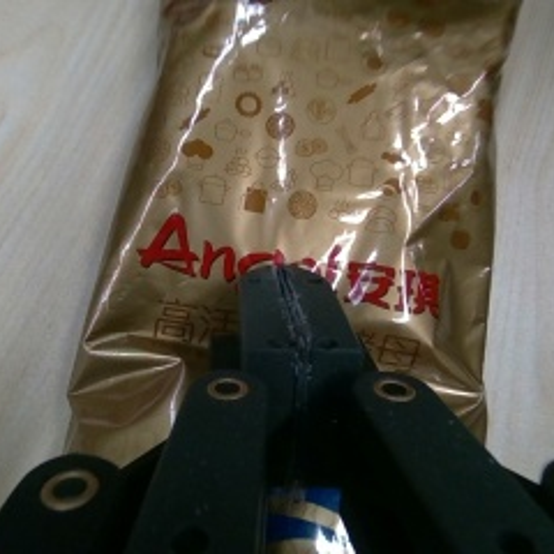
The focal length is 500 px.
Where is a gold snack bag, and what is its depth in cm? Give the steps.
Pixel: (312, 162)
Edges: (115, 216), (490, 245)
Apparent size = √((490 - 115)² + (245 - 216)²) = 376 px
Real size ≈ 7.5 cm
Depth = focal length × real size / apparent size = 500 × 7.5 / 376 = 10.0 cm
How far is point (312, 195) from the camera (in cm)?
9.8
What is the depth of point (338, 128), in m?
0.100
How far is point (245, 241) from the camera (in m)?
0.097
